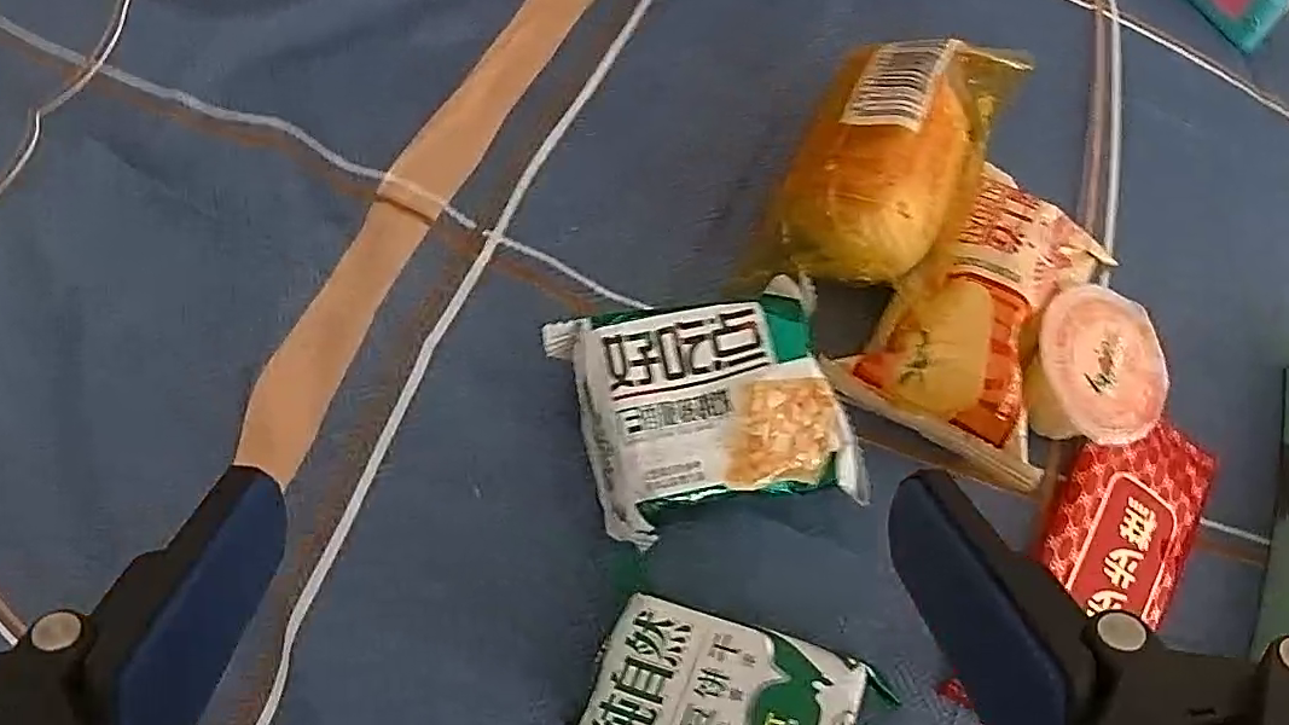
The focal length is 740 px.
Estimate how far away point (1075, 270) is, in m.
0.187
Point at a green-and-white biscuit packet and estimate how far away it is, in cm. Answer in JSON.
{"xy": [726, 721], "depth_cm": 14.2}
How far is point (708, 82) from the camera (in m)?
0.257
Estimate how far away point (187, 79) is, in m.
0.275
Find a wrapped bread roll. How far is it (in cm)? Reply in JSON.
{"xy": [883, 166], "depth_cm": 18.6}
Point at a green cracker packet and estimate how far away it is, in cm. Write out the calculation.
Position in the image: (713, 407)
Edge pixels: (583, 439), (829, 386)
Apparent size = √((829 - 583)² + (439 - 386)²) = 252 px
True size ≈ 6.3 cm
Depth = focal length × true size / apparent size = 740 × 6.3 / 252 = 18.5 cm
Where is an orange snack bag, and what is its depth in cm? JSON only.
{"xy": [962, 365], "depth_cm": 17.1}
